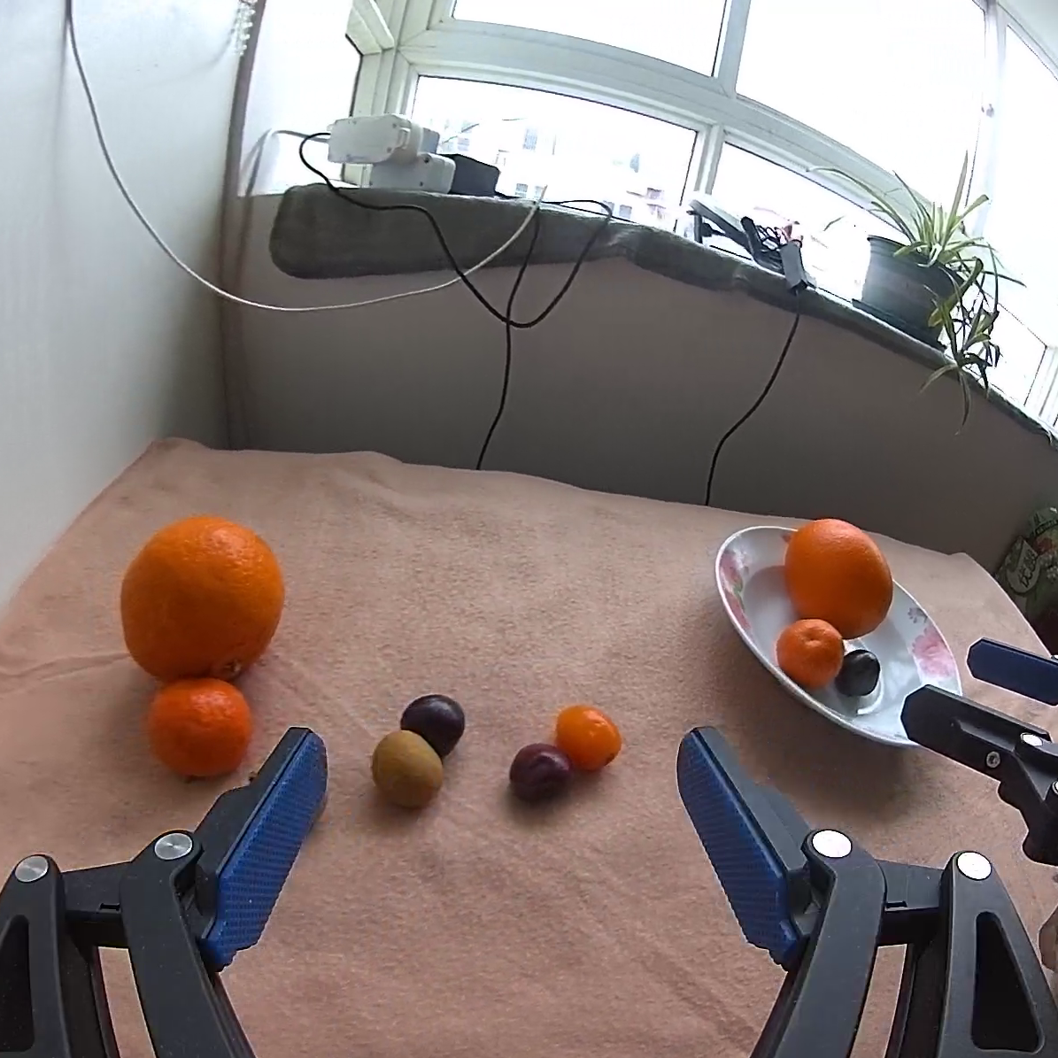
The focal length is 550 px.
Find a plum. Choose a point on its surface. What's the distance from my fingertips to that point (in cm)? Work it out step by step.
Where the fingertips would meet: pixel (501, 731), depth: about 13.1 cm
Plum: pixel (540, 771), depth: about 19.0 cm
Ahead = object depth - fingertip depth = 19.0 - 13.1 = 5.9 cm
Right of the fingertips: about 1.4 cm
Down from the fingertips: about 3.1 cm
Distance = sqrt(ahead^2 + right^2 + down^2) = sqrt(5.9^2 + 1.4^2 + 3.1^2) = 6.8 cm
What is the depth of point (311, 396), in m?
0.47
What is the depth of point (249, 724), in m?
0.18
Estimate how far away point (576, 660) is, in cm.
25.8
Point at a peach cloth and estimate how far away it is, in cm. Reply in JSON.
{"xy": [513, 930], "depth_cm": 15.4}
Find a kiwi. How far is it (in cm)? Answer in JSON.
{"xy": [407, 768], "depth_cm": 17.8}
